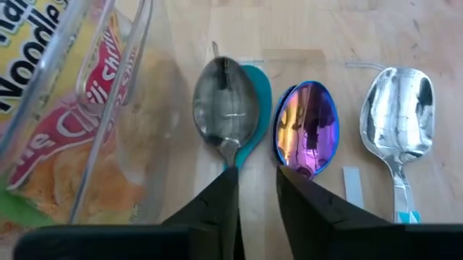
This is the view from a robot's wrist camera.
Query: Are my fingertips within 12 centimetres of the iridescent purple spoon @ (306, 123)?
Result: Yes.
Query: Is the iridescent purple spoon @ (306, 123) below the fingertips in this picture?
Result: No.
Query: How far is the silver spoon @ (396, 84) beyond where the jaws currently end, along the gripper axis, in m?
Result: Approximately 0.054 metres.
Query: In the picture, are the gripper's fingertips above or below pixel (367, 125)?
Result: Below.
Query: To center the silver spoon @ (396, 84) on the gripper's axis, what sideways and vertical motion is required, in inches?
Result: Right 3.7 inches / up 1.3 inches.
